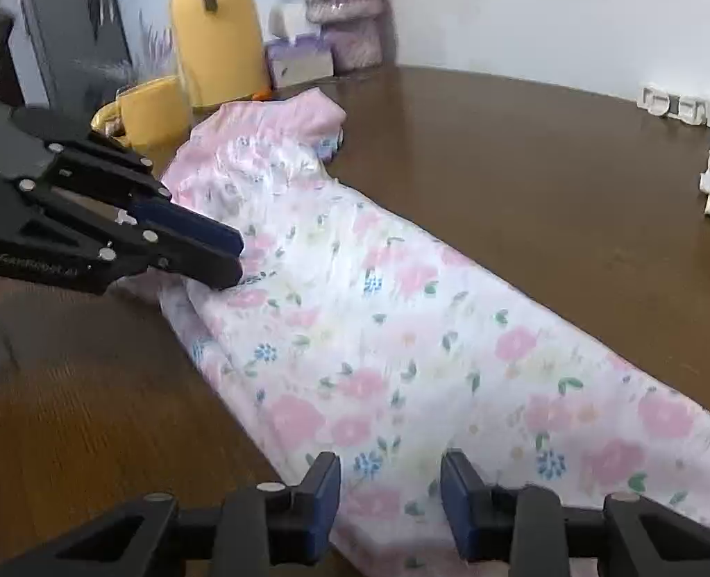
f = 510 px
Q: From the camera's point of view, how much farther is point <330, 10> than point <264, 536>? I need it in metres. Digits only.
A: 0.717
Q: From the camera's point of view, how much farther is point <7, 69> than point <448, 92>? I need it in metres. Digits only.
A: 2.687
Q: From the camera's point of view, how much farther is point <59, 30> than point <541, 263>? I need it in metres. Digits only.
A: 2.125
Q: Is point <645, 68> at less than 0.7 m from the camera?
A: Yes
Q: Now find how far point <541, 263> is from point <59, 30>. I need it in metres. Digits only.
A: 3.178
